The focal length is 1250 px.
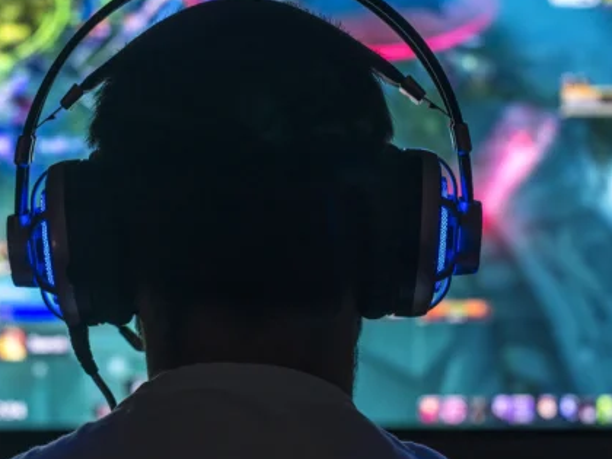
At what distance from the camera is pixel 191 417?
2.64 ft

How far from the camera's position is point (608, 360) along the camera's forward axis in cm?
247

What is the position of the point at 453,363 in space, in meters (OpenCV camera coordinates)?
(0.28, 0.26, 2.42)

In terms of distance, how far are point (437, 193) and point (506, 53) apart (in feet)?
4.32

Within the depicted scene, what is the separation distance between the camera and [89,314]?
3.65 ft

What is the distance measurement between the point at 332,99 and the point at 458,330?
1514 mm

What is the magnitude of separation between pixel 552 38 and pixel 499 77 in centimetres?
13

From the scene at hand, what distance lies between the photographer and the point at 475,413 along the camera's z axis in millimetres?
2430

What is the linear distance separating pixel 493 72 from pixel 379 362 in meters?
0.59

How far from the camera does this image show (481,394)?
243cm

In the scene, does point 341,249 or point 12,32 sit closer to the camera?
point 341,249

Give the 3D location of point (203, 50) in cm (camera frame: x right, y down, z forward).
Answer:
(-8, -14, 94)

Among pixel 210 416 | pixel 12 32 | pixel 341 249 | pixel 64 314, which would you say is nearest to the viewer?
pixel 210 416

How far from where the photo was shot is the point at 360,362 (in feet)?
7.99

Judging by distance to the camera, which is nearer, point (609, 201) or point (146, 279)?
point (146, 279)

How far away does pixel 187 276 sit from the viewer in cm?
93

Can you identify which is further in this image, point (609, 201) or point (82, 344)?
point (609, 201)

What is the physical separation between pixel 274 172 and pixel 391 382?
1.52 metres

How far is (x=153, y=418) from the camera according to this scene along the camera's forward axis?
2.64 ft

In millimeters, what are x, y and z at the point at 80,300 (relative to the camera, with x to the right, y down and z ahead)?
(-203, 64, 1114)

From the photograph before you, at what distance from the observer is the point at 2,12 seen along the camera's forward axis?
2.31 meters

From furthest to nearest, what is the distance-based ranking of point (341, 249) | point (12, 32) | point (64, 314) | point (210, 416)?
point (12, 32) → point (64, 314) → point (341, 249) → point (210, 416)

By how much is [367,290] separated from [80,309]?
0.27 m
